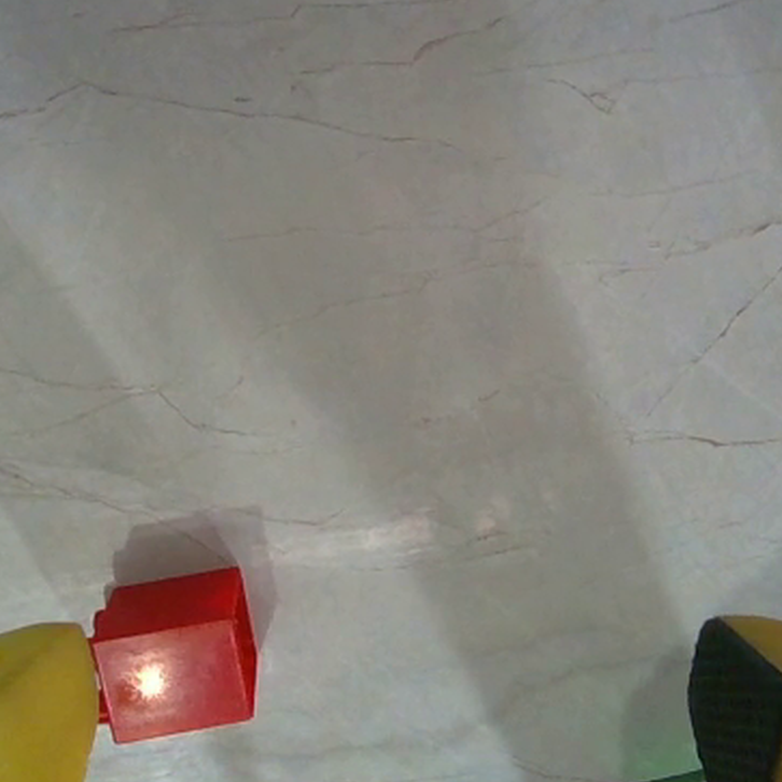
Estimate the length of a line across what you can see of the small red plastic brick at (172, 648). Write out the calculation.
Physical size ≈ 4.2 cm
Opposite edges: (160, 581), (188, 731)
Size in the image = √((188 - 160)² + (731 - 581)²) = 153 px
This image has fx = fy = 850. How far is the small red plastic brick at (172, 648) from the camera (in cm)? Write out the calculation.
Depth = focal length · physical size / size in the image = 850 · 4.2 / 153 = 23.3 cm
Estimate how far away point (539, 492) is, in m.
0.26
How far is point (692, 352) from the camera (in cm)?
25.9
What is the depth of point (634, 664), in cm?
27.7
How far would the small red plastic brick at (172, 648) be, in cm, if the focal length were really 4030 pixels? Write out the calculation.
Depth = focal length · physical size / size in the image = 4030 · 4.2 / 153 = 110.6 cm
